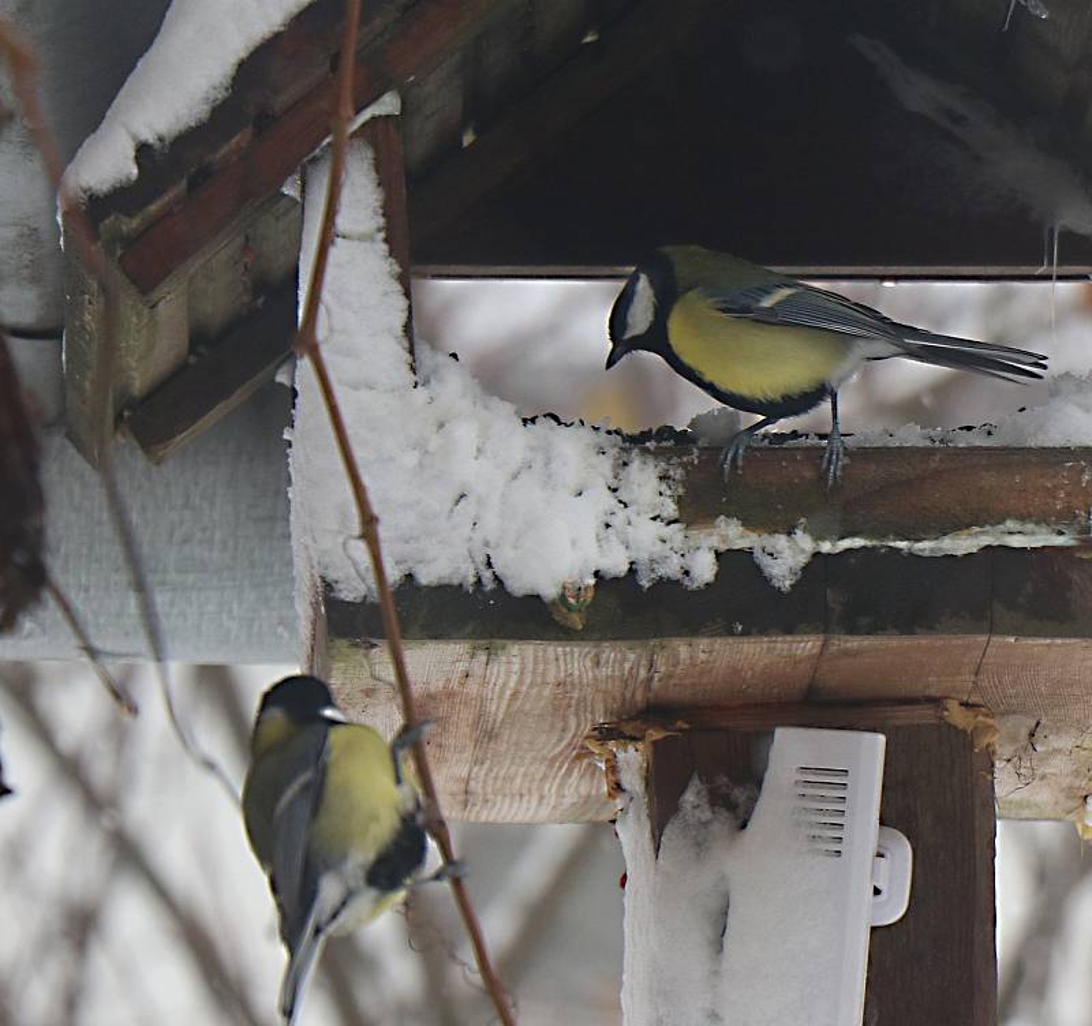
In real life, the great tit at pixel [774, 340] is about 13.2 centimeters long.
